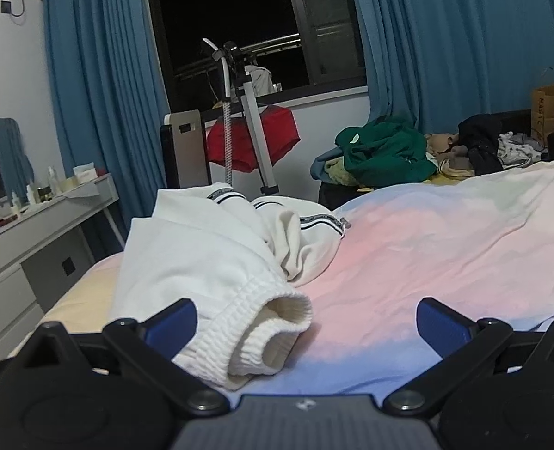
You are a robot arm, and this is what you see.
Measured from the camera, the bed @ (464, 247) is 0.4 m away.
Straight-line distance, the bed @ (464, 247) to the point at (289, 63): 1.8 m.
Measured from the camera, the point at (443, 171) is 1.3 m away.
